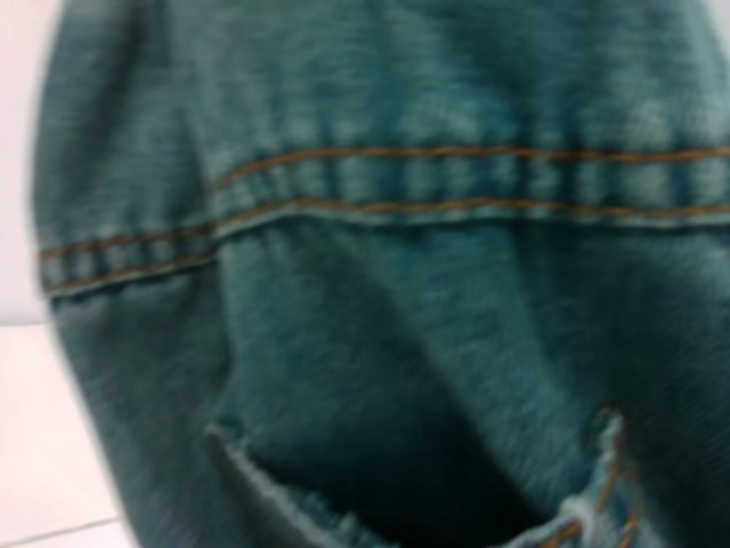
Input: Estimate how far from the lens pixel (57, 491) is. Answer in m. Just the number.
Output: 0.416
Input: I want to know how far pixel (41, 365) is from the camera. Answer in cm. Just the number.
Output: 69.7
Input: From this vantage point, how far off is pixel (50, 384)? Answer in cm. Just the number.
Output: 63.6
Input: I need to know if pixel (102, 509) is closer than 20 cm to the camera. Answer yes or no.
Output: no
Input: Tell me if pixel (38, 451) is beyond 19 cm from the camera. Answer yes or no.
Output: yes
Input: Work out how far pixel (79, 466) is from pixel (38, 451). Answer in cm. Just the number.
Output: 4.0
